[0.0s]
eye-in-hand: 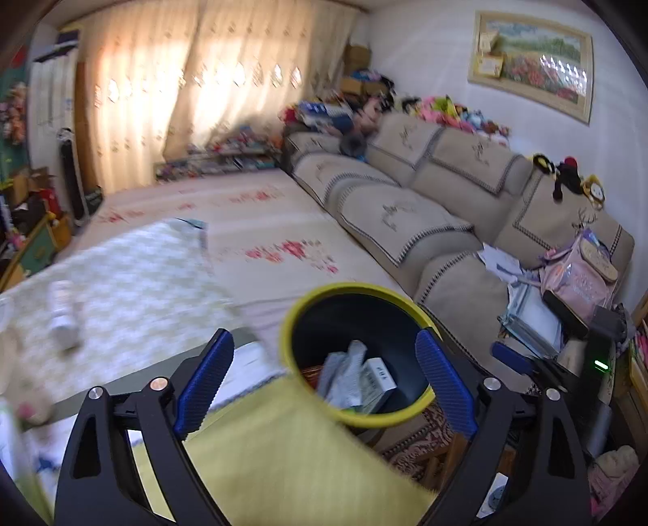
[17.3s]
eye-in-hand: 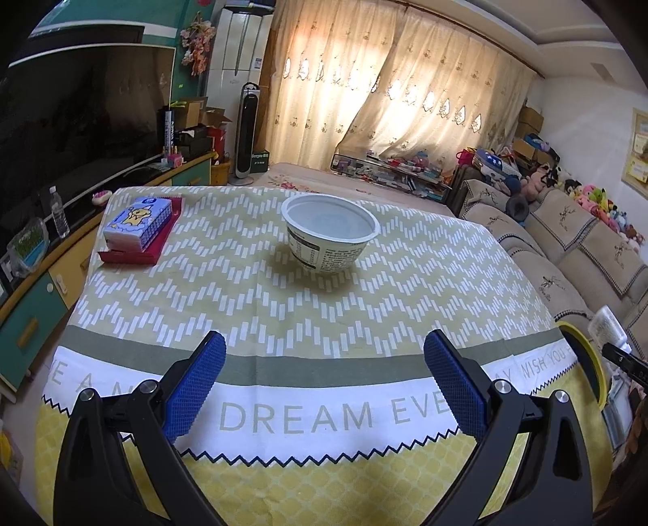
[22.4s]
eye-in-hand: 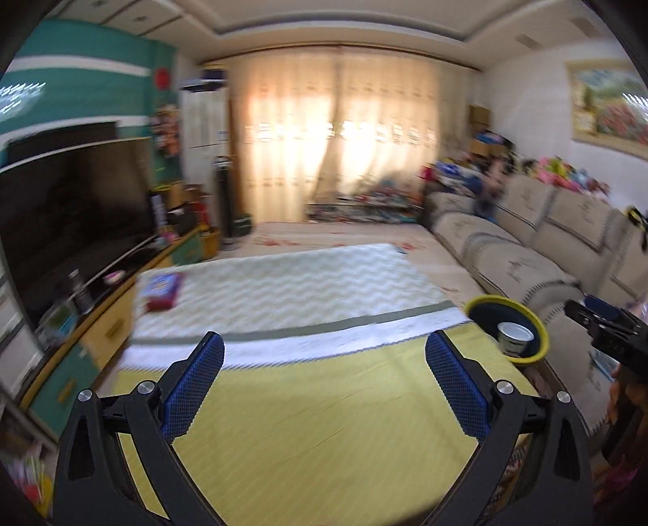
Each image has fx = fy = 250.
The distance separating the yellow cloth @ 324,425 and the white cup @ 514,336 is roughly 48 centimetres.
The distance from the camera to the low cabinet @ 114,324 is 101 centimetres.
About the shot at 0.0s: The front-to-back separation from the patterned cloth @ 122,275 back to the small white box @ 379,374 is 15 centimetres.
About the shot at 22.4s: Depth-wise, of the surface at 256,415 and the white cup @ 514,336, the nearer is the surface at 256,415.
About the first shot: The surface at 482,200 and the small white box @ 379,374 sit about 126 centimetres from each other.
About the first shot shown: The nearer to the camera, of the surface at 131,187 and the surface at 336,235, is the surface at 336,235.
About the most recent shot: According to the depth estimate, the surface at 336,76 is 224 centimetres from the camera.
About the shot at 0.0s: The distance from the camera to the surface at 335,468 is 16 centimetres.
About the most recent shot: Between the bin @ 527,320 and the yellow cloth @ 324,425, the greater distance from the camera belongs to the bin.
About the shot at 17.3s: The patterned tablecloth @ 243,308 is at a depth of 19 centimetres.
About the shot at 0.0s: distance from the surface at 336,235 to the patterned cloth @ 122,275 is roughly 127 centimetres
